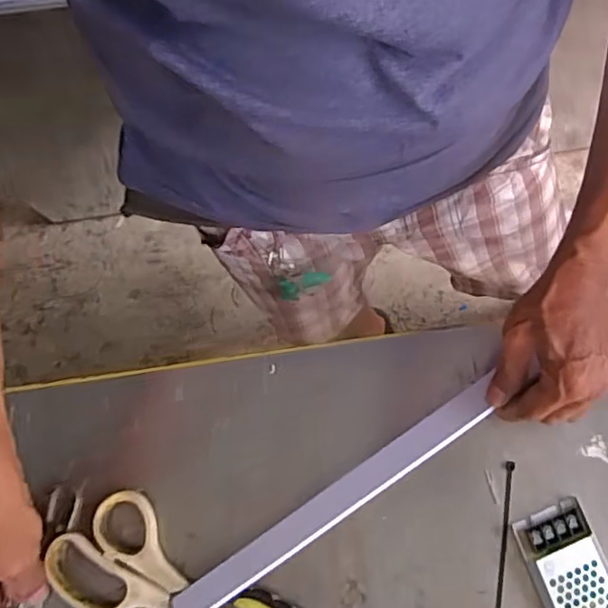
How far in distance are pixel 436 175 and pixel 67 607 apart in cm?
40.6

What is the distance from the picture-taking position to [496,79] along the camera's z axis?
0.317 m

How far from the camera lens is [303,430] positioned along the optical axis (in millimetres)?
501

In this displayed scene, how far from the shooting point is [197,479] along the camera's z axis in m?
0.506

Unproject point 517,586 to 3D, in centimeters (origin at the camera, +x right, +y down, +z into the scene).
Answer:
(15.8, 20.2, 43.3)

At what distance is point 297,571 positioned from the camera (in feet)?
1.538

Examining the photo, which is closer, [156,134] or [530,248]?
[156,134]

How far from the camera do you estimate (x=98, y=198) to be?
1.494 meters

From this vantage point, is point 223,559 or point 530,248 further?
point 530,248

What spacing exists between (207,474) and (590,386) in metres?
0.297

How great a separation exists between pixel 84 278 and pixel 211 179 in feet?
3.601

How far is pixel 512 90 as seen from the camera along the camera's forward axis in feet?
1.109

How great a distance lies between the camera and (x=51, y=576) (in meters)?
0.491

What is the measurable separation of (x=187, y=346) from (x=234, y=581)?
3.087ft

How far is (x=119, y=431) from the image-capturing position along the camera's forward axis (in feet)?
1.763

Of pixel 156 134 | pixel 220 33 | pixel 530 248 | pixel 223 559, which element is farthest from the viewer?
pixel 530 248

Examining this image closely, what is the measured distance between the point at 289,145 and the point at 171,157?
0.428ft

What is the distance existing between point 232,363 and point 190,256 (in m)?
0.908

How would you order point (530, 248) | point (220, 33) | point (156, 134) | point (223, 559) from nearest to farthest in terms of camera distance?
point (220, 33) → point (156, 134) → point (223, 559) → point (530, 248)

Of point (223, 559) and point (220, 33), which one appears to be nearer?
point (220, 33)

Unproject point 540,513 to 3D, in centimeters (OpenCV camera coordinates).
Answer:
(17.8, 15.5, 43.7)

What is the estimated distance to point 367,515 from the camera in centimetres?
47.1

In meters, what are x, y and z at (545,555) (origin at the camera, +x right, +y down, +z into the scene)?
(0.173, 0.177, 0.417)
